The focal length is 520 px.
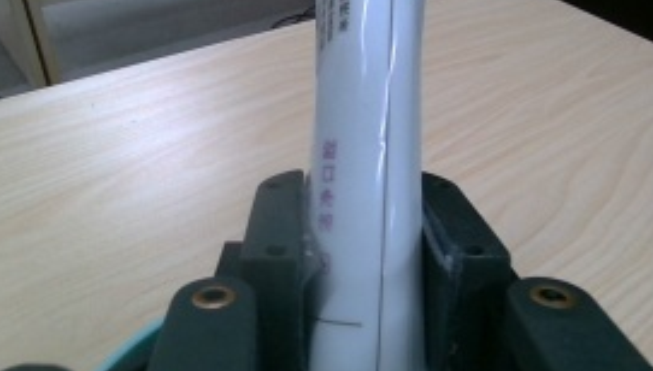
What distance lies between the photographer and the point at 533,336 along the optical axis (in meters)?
0.07

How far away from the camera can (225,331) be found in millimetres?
65

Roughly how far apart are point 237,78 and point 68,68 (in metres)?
1.41

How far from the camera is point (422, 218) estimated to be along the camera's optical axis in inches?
3.60

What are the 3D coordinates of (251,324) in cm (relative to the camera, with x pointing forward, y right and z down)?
(6.7, -1.0, 1.8)

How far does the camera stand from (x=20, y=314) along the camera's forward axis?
20.3 centimetres

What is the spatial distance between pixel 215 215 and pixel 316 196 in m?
0.17

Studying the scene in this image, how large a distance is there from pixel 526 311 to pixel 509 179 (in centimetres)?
24.5

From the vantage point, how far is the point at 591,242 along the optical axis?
270mm

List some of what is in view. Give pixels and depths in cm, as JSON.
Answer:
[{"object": "tube", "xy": [369, 133], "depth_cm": 8.4}]

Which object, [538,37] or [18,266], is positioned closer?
[18,266]

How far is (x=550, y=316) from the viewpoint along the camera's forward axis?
0.226 feet

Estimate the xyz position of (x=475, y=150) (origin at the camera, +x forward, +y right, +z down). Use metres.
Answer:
(0.317, 0.089, -0.021)

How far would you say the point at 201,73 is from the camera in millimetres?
347

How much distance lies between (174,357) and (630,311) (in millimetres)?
240

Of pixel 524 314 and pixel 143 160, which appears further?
pixel 143 160

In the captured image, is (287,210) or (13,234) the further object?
(13,234)

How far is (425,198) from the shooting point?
95 mm
